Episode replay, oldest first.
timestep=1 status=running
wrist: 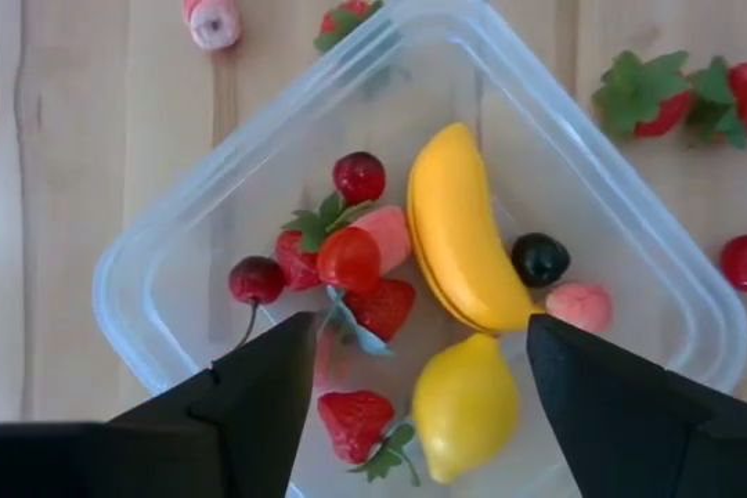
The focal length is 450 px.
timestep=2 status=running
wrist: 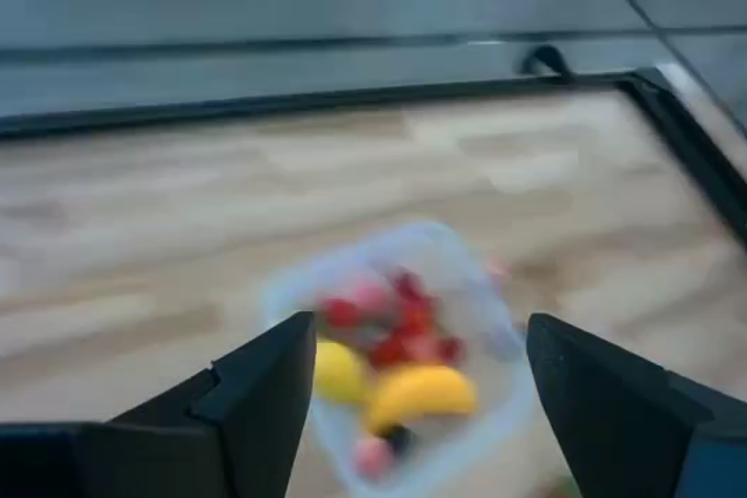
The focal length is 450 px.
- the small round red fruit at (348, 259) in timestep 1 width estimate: 1.0 inches
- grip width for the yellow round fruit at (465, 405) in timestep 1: 1.7 inches
